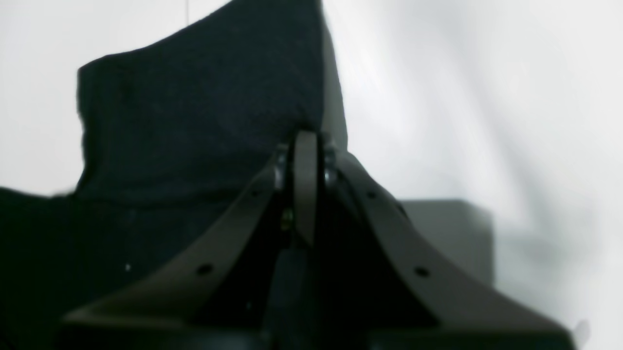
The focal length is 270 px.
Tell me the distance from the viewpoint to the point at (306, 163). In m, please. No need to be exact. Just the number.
0.10
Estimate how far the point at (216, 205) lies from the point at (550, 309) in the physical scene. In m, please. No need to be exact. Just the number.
0.17
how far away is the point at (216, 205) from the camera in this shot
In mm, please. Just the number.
154
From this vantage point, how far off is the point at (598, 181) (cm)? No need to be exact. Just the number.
11
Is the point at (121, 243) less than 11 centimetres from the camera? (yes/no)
no
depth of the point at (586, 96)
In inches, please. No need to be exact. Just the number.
4
